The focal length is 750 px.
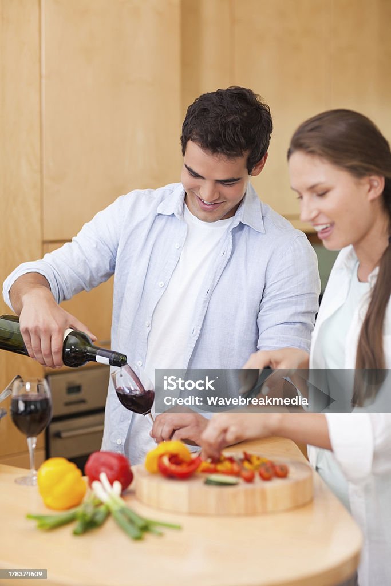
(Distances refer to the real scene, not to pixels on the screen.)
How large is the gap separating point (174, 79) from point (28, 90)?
2.12 ft

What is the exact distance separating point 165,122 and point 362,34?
1.47 meters

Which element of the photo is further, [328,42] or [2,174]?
[328,42]

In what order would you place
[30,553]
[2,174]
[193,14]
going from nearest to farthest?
1. [30,553]
2. [2,174]
3. [193,14]

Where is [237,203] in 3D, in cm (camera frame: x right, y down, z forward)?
(11, -22, 186)

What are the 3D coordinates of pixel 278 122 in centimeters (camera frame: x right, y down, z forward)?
(39, -80, 353)

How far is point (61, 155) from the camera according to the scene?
8.71ft

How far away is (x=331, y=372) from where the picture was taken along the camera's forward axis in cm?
129

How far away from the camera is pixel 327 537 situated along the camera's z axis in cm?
105

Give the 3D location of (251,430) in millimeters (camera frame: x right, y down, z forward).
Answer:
(88, 215, 1167)

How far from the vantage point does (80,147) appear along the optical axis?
106 inches

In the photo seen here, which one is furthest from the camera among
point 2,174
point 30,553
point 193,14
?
point 193,14

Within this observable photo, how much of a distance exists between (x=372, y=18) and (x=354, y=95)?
414mm

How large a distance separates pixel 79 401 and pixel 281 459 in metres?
1.62

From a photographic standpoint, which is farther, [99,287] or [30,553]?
[99,287]

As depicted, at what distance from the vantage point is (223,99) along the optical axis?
5.61 ft

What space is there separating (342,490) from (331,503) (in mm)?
120

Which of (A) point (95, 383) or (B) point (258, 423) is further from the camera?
(A) point (95, 383)

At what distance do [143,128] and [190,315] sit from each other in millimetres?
1263

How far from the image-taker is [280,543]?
1.03 metres

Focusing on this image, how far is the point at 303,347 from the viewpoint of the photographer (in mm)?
1699

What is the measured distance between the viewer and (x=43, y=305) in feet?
5.12

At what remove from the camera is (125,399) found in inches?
56.8
